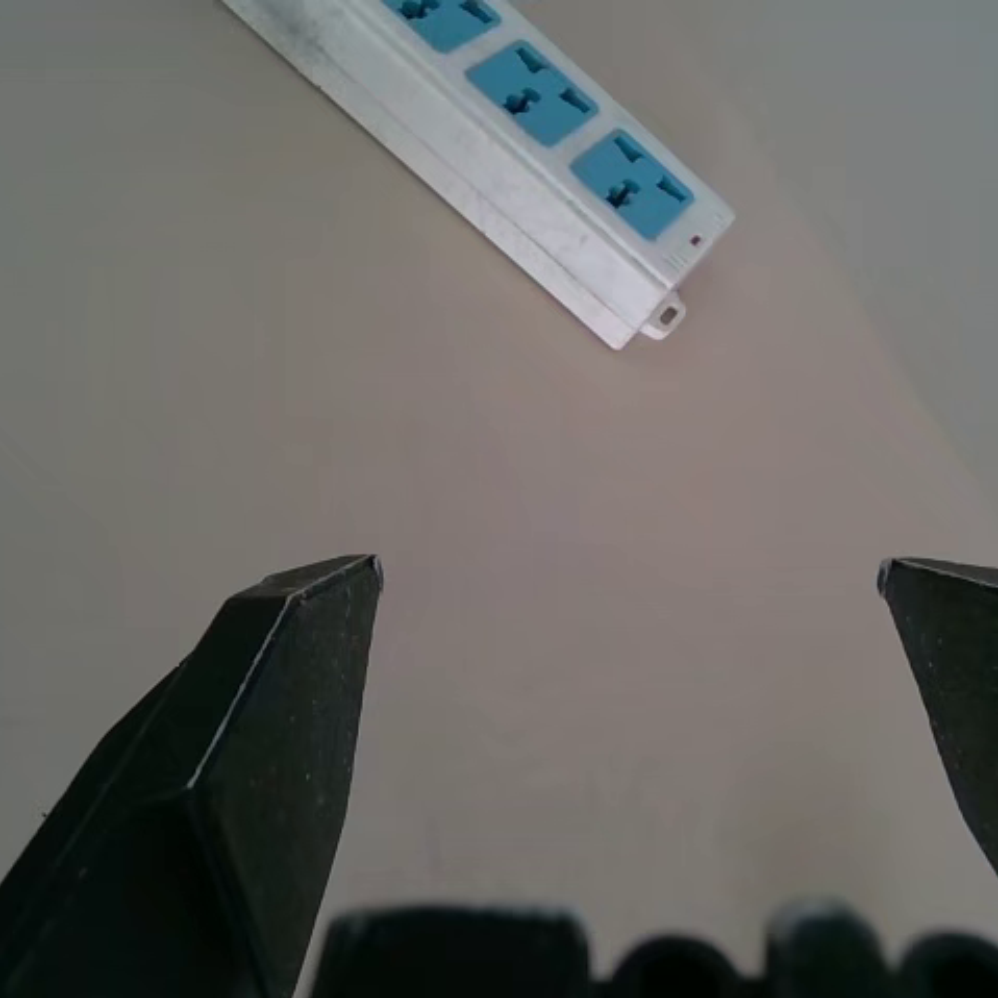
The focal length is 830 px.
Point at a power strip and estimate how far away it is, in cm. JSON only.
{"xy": [451, 82], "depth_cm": 25.0}
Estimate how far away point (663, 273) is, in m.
0.265
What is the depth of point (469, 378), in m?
0.259
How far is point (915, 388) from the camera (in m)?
0.377
